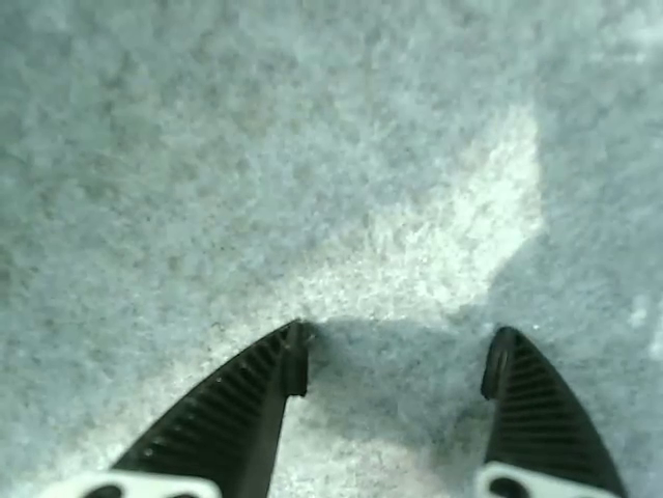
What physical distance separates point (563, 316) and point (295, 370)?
67 millimetres

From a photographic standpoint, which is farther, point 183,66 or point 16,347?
point 16,347

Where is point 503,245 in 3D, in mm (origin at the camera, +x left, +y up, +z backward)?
(-38, 1, -110)

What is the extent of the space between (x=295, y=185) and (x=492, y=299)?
0.055 metres

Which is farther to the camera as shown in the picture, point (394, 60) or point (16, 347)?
point (16, 347)

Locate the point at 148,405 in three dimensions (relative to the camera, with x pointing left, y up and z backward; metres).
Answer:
(0.054, -0.043, -0.130)

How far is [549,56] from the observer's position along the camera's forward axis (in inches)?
3.71

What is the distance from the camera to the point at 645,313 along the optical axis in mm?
116

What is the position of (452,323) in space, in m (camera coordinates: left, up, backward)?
(-0.028, -0.019, -0.118)

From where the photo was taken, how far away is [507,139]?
0.330 ft

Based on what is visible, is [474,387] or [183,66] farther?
[474,387]

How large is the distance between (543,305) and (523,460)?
45 mm

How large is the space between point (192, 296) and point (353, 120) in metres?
0.058

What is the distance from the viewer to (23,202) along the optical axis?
4.27 inches

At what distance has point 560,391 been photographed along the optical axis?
9.7cm

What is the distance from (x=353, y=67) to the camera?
0.096 meters

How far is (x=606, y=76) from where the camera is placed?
0.312 ft

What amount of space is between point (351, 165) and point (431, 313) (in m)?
0.042

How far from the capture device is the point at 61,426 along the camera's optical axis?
5.27 inches

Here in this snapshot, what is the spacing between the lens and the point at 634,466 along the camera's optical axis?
0.137m

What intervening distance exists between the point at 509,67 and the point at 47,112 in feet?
0.321
